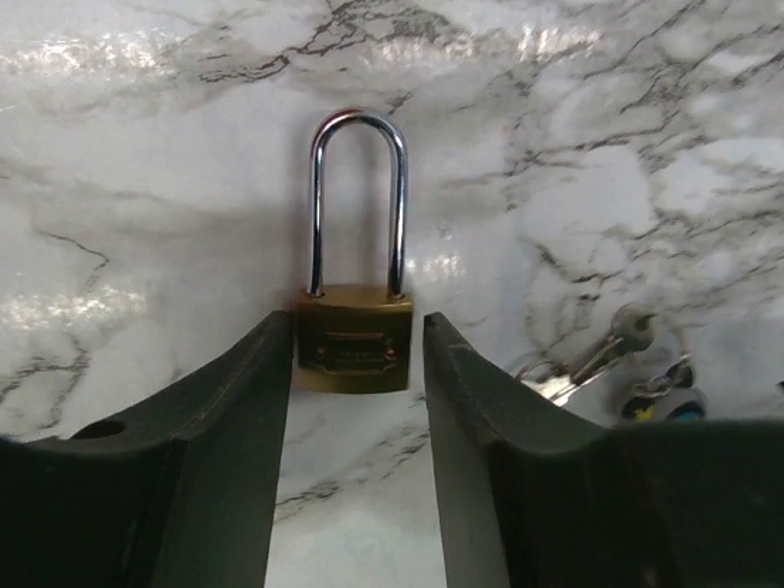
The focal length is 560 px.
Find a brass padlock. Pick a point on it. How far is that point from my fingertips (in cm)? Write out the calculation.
Where the fingertips would meet: pixel (357, 324), depth: about 14.9 cm
Brass padlock: pixel (353, 329), depth: about 14.7 cm
Ahead = object depth - fingertip depth = 14.7 - 14.9 = -0.2 cm
Right of the fingertips: about -0.1 cm
Down from the fingertips: about 0.1 cm
Total distance = sqrt(ahead^2 + right^2 + down^2) = sqrt((-0.2)^2 + (-0.1)^2 + 0.1^2) = 0.2 cm
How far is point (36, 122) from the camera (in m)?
0.13
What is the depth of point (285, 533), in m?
0.17
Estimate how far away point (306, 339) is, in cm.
14.7
